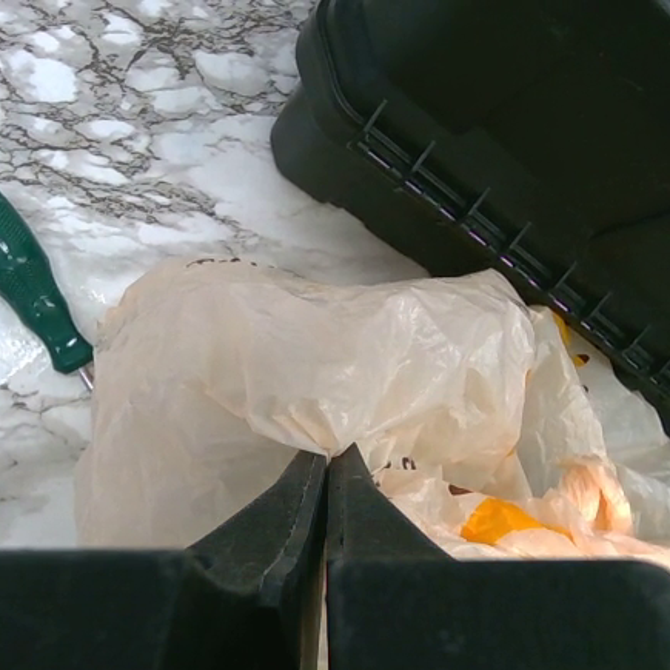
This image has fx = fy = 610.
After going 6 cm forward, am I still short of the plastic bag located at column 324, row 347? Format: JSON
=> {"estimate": false}
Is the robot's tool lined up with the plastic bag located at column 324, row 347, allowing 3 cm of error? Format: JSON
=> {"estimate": true}
